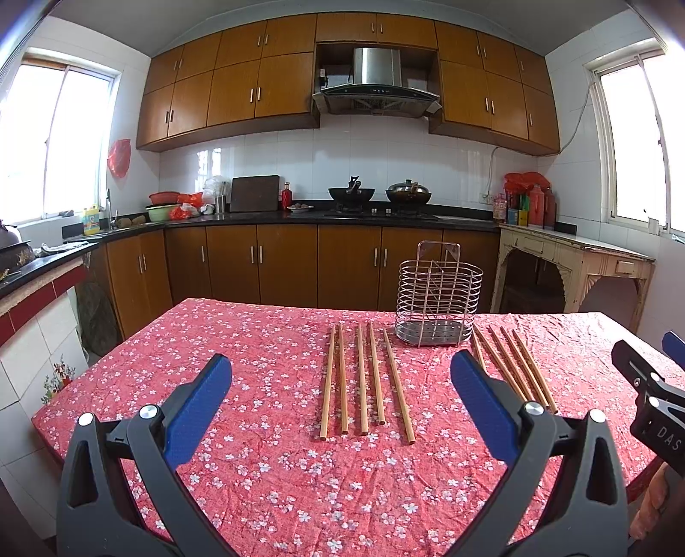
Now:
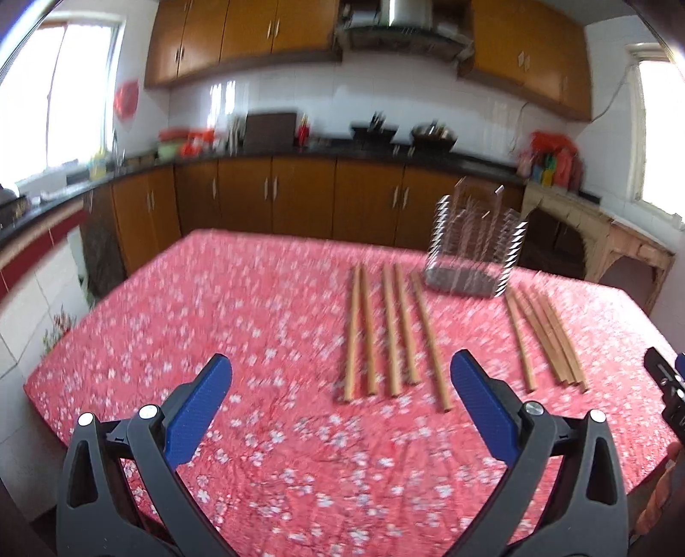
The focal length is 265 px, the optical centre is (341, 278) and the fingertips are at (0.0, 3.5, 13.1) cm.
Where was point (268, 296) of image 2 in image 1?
[255, 356]
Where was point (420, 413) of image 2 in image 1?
[387, 446]
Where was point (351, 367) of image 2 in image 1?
[326, 413]
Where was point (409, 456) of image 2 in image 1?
[377, 480]
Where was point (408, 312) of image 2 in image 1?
[378, 365]
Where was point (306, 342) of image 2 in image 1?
[288, 394]
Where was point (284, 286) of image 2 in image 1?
[269, 348]
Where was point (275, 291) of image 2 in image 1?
[261, 352]
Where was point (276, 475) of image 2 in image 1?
[263, 497]
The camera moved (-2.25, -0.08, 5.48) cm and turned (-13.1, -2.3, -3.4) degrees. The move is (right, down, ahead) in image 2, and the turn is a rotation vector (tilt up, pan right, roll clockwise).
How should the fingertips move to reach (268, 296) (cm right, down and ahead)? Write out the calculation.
In image 1: (255, 356)
Lens distortion: small
With the camera's turn undone = (255, 356) rotated by (13.1, 2.3, 3.4) degrees = (267, 288)
Disparity in y = 288 - 296 = -8 px, too small to triangulate
Estimated depth ≈ 35.3 cm
Right of the camera ≈ -10.1 cm
Down from the camera ≈ 2.5 cm
From the fingertips = (right, down, depth) - fingertips = (-10.1, 2.5, 35.3) - (0.0, 3.5, 13.1) = (-10.1, -1.0, 22.2) cm
Between the fingers? no
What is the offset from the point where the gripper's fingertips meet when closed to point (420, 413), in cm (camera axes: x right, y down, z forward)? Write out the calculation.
In image 1: (387, 446)
Lens distortion: too large to triangulate
Estimated depth ≈ 20.7 cm
Right of the camera ≈ 7.0 cm
Down from the camera ≈ 12.1 cm
From the fingertips = (right, down, depth) - fingertips = (7.0, 12.1, 20.7) - (0.0, 3.5, 13.1) = (7.0, 8.6, 7.6) cm
Between the fingers? no
